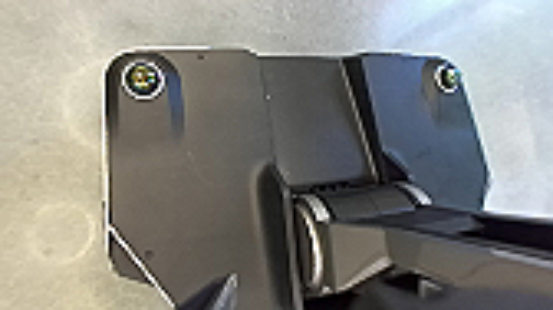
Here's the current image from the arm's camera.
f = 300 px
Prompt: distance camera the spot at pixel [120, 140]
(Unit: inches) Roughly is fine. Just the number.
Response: 16

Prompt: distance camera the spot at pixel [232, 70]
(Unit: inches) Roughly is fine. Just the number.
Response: 18

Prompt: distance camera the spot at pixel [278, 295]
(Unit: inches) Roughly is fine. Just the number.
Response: 15

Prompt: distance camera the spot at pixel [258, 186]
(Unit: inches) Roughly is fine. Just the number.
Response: 17

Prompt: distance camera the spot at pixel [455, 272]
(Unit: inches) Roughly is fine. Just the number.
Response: 9

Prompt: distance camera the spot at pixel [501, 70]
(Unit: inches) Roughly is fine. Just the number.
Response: 42

